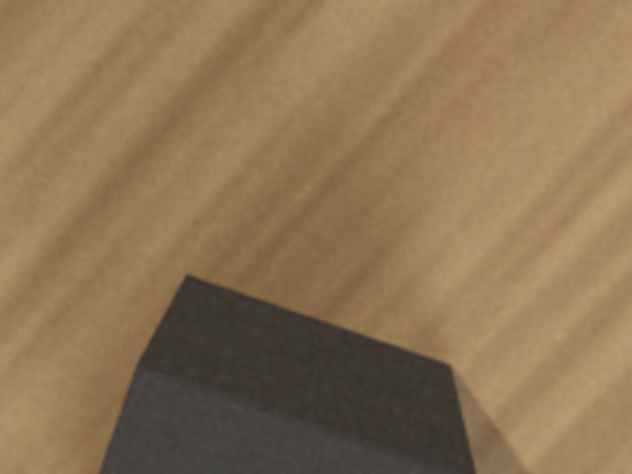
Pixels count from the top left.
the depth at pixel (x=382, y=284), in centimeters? 13.1 cm.
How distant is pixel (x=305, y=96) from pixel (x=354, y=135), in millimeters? 7 mm.
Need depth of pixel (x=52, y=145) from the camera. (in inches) 5.1 in.
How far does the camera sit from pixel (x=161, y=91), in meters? 0.127 m.
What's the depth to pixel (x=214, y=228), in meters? 0.130 m.
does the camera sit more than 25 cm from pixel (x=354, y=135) No.
